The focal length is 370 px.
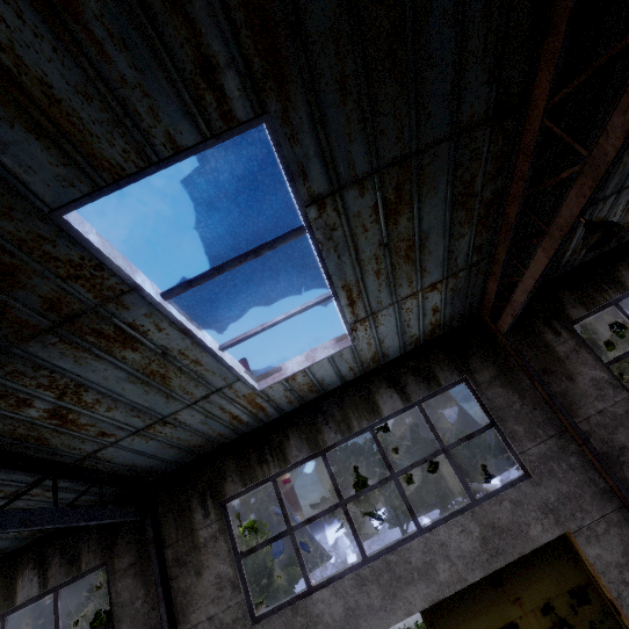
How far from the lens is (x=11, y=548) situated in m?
8.06

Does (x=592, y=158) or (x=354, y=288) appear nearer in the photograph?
(x=592, y=158)

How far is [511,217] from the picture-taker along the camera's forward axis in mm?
5360

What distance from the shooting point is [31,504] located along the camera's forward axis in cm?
694

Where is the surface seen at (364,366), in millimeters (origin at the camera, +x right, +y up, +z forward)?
(1086, -1074, 7810)

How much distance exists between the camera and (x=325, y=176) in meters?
3.83

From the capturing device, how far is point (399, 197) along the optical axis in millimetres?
4441

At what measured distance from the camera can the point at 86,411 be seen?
5435 mm

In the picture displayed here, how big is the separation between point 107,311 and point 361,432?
17.5 ft

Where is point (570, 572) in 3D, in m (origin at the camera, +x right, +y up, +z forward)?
(4.27, -4.28, 6.12)

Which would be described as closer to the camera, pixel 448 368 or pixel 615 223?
pixel 615 223

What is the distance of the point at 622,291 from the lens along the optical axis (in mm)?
7548

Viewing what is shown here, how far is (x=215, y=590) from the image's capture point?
23.1 ft

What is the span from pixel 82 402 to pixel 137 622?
188 inches

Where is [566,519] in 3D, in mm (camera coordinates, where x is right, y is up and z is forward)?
(4318, -3481, 6237)

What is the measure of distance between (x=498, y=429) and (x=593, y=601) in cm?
282

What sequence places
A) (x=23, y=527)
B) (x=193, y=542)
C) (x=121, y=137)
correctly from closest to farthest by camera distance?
(x=121, y=137) < (x=23, y=527) < (x=193, y=542)

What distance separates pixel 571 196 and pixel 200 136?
4048 millimetres

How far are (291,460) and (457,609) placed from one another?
375cm

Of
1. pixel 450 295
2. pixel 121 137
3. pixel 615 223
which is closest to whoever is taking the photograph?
pixel 121 137

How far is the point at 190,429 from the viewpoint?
7054 millimetres

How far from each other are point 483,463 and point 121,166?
30356 millimetres
